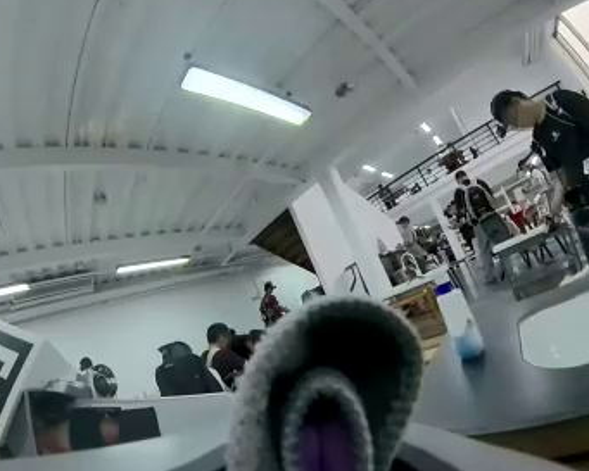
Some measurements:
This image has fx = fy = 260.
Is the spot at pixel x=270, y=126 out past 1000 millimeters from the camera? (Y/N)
Y.
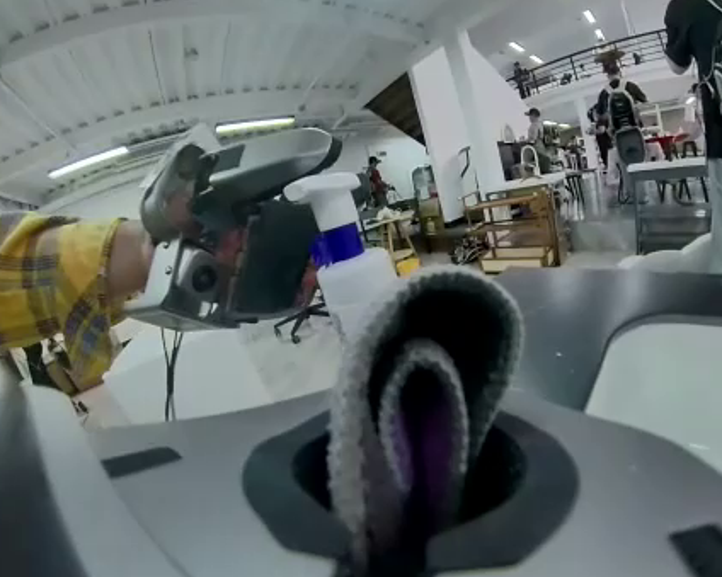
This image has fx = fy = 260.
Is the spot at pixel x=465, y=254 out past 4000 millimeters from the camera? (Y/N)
N.
